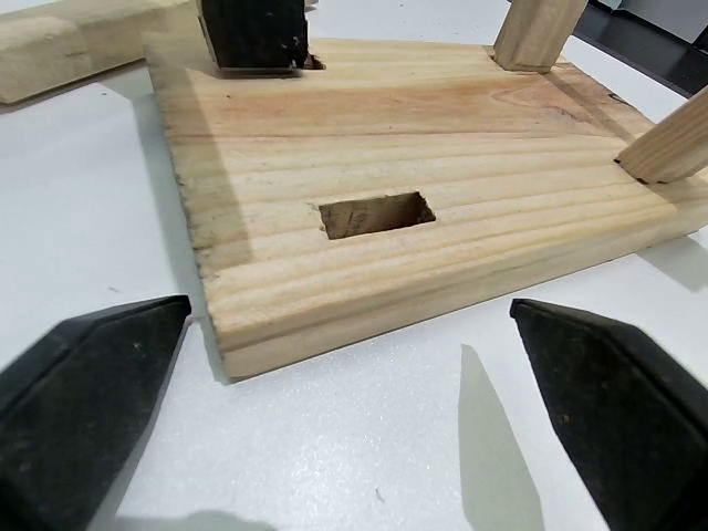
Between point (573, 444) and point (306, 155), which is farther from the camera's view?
point (306, 155)

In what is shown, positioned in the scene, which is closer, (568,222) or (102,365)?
(102,365)

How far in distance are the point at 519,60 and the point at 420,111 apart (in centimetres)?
9.6

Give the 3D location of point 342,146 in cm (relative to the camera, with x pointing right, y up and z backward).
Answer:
(-0.4, 5.0, -12.0)

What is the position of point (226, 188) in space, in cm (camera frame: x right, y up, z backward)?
(-3.7, 2.8, -9.8)

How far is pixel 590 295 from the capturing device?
0.137 meters

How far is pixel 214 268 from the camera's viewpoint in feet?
0.269

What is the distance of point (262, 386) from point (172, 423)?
0.90 inches

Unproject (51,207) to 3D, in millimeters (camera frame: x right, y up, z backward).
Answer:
(-100, 26, -111)

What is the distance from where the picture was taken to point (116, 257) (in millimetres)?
105

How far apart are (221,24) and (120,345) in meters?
0.116

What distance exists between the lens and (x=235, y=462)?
0.262 ft

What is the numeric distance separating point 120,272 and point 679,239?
0.254 metres

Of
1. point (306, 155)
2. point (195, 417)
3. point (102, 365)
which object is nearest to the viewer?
point (102, 365)

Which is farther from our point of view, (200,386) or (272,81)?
(272,81)

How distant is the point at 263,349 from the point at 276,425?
0.020 meters

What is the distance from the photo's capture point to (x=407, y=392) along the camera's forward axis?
0.324 feet

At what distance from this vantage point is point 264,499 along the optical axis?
0.252 feet

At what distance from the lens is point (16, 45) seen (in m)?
0.125

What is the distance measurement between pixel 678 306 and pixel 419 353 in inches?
4.88

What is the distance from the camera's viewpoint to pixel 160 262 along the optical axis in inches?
4.21

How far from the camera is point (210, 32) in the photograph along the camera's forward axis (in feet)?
0.395

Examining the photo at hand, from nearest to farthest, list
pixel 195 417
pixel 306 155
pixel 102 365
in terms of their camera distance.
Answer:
pixel 102 365 < pixel 195 417 < pixel 306 155
